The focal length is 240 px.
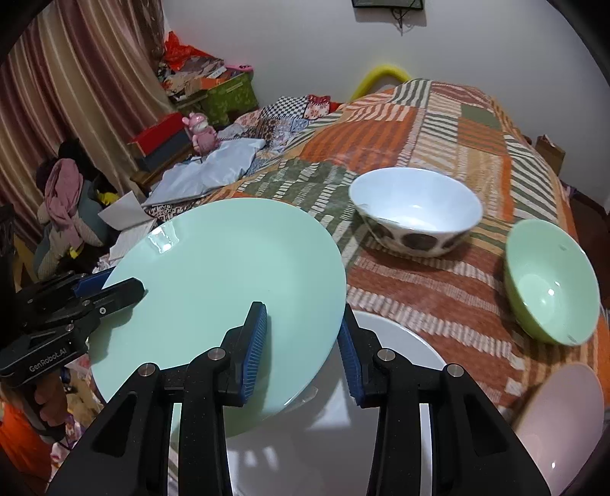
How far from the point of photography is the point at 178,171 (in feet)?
2.649

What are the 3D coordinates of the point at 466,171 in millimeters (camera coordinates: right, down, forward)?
(276, -134, 296)

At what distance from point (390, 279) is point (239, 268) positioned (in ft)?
0.429

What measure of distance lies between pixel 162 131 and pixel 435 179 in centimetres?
110.8

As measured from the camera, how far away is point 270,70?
131.7cm

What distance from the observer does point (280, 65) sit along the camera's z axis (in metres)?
1.259

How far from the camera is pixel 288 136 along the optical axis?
893 mm

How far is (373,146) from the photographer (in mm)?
354

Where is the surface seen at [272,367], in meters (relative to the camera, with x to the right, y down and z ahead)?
(-0.012, 0.053, 0.100)

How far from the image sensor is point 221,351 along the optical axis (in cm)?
7.7

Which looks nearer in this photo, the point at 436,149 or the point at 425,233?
the point at 425,233

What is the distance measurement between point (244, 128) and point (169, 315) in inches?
42.34

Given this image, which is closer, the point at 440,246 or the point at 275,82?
the point at 440,246

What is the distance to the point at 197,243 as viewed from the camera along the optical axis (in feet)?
0.605

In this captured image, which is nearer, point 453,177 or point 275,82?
point 453,177

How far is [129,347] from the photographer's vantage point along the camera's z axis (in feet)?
0.393

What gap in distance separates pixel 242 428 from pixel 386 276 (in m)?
0.174

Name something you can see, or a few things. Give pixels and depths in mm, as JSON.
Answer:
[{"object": "white plate", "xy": [327, 438], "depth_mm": 126}, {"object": "green plate", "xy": [228, 275], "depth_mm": 162}]
